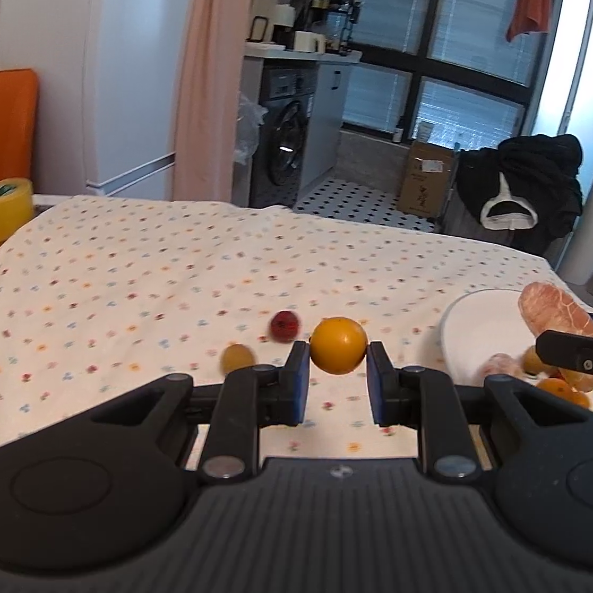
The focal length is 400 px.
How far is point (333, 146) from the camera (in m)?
2.66
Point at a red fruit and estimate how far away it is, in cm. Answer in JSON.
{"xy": [283, 323], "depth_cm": 30.5}
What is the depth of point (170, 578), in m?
0.03
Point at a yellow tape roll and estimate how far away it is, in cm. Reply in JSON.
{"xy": [3, 206], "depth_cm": 32.3}
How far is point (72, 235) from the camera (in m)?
0.37
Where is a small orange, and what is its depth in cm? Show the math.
Location: (339, 340)
Edges: (338, 317), (338, 374)
Size in the image = 374 - 317 = 57 px
Actual size ~ 2.3 cm
Depth = focal length * actual size / size in the image = 400 * 2.3 / 57 = 16.1 cm
